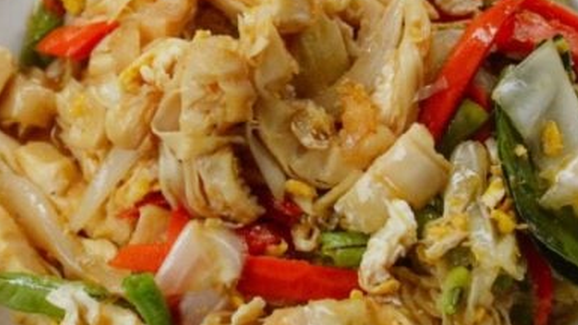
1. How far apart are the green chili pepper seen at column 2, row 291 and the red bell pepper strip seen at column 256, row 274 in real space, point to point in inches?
That's roughly 2.4 inches.
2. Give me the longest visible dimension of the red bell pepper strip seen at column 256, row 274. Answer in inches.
I'd put the red bell pepper strip seen at column 256, row 274 at 2.2 inches.
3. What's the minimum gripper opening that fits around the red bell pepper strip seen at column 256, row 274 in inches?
0.4 inches
